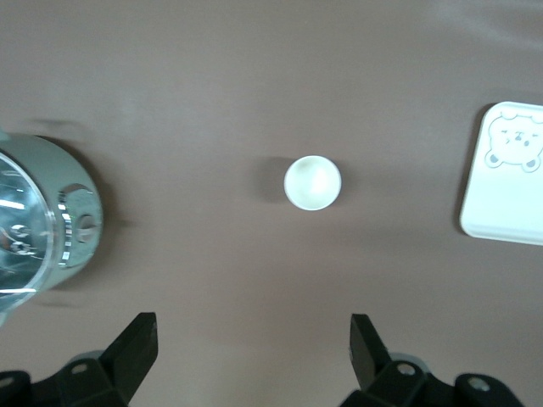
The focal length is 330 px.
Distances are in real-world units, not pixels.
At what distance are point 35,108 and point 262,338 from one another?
0.543m

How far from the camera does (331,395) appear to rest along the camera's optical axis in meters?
0.616

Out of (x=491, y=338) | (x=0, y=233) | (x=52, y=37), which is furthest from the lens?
(x=491, y=338)

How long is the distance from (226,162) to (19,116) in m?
0.342

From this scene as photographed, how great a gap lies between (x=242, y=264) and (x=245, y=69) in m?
0.319

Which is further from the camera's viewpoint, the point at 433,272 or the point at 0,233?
the point at 433,272

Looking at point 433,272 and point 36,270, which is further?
point 433,272

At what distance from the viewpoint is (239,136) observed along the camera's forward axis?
1.746ft

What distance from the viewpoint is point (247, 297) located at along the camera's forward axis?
0.581m

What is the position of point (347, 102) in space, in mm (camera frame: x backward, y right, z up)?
(-522, 117, 167)

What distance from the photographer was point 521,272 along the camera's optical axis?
572mm

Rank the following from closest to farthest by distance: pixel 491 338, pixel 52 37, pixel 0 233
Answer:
1. pixel 0 233
2. pixel 52 37
3. pixel 491 338

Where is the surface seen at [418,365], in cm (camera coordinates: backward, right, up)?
(-10.6, 4.7, -5.2)

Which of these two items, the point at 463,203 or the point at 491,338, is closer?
the point at 463,203

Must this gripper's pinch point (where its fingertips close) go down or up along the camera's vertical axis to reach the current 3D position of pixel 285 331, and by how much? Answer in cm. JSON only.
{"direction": "down", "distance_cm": 16.2}

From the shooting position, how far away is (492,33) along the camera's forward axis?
50.3cm

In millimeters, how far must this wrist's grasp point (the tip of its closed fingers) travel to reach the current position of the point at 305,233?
402

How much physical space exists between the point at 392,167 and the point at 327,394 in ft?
1.430

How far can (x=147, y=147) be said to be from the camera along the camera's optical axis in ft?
1.755

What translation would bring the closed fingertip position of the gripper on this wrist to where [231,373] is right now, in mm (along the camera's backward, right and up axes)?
(-444, -70, -247)

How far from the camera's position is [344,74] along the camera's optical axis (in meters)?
0.515

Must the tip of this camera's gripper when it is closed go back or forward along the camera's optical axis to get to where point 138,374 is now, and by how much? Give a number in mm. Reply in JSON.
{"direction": "back", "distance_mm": 34}

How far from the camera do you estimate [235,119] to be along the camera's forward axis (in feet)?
1.730

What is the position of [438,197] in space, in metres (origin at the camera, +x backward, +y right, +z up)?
(-0.549, 0.275, 0.017)

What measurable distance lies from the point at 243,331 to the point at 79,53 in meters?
0.533

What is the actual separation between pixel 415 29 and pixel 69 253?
1.988 ft

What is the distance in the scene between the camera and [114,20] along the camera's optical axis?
0.501 m
